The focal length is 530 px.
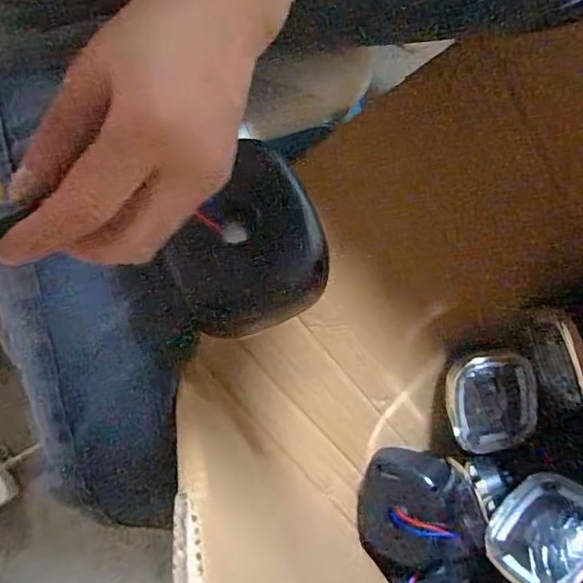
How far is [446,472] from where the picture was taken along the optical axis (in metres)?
0.600

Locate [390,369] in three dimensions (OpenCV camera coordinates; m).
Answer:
(0.113, 0.088, 0.608)

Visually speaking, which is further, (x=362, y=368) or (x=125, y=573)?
(x=125, y=573)

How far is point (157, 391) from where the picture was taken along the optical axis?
31.8 centimetres

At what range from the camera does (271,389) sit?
1.906ft

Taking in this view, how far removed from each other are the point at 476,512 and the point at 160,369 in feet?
1.371

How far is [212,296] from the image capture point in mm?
320

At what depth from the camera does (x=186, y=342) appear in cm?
32.2

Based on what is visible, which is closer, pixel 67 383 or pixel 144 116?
pixel 144 116

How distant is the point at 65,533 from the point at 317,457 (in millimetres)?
349

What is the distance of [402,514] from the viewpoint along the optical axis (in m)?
0.605

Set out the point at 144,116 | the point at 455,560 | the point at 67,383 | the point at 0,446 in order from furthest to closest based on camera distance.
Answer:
1. the point at 0,446
2. the point at 455,560
3. the point at 67,383
4. the point at 144,116

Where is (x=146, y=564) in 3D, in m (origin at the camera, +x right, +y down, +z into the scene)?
(-0.188, 0.352, 0.724)

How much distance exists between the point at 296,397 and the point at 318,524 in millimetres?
149

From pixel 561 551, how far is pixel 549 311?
0.225 m

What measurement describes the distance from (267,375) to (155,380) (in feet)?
0.866

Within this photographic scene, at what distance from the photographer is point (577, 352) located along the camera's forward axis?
1.756 feet

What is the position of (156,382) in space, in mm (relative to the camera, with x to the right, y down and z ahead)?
(-79, 53, 319)

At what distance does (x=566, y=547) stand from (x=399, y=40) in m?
0.467

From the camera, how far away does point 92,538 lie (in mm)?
711

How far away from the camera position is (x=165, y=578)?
2.369 feet

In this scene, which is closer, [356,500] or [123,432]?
[123,432]

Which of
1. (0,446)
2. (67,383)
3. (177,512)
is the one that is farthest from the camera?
(0,446)
